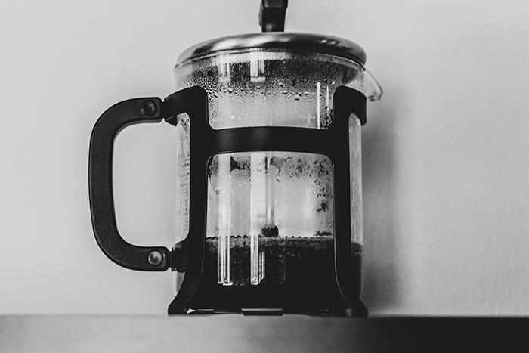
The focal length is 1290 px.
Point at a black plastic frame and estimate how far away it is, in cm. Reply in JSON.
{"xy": [197, 190], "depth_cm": 67.0}
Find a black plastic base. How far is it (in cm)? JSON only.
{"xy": [270, 301], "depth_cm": 65.5}
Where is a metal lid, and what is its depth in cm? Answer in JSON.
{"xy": [278, 44], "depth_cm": 67.2}
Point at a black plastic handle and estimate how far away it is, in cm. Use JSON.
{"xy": [105, 185], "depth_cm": 69.5}
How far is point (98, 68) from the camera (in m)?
0.78
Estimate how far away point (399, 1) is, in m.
0.78
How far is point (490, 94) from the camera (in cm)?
76.9
